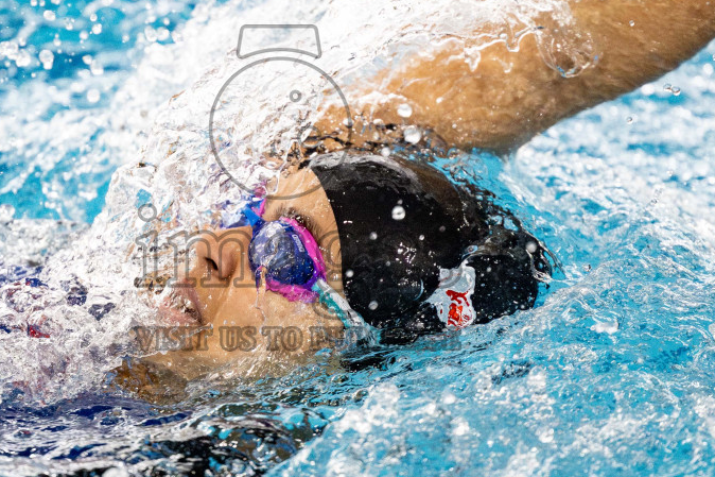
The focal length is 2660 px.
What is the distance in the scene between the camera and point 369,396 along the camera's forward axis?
12.8 ft

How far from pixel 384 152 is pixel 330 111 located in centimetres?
38

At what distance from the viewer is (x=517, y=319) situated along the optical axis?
408cm

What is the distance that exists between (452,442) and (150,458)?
0.52m

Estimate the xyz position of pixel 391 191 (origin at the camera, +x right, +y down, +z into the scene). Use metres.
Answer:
(0.05, -0.06, 3.60)

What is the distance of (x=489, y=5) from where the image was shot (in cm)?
423

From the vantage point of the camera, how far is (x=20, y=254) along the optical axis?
4840mm

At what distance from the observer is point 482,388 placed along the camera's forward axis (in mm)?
4057

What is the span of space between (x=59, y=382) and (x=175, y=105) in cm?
97

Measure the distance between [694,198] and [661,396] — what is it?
190cm

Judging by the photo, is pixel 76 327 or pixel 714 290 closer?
pixel 76 327

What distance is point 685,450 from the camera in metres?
3.97

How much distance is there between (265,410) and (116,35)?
3740mm

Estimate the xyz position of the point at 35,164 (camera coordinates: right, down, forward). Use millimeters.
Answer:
(-755, -174, 6217)

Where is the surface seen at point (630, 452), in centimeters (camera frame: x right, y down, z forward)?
(40, 31, 394)

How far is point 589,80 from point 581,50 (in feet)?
0.17

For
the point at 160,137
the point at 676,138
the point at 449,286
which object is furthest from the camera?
the point at 676,138

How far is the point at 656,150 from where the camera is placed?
6.62 metres

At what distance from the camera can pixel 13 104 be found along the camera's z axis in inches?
265

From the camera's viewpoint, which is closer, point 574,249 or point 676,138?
point 574,249

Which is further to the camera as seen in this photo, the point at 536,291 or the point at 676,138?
the point at 676,138

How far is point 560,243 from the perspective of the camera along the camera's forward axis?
5.19 m

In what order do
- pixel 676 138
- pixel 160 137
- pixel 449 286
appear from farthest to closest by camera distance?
pixel 676 138, pixel 160 137, pixel 449 286
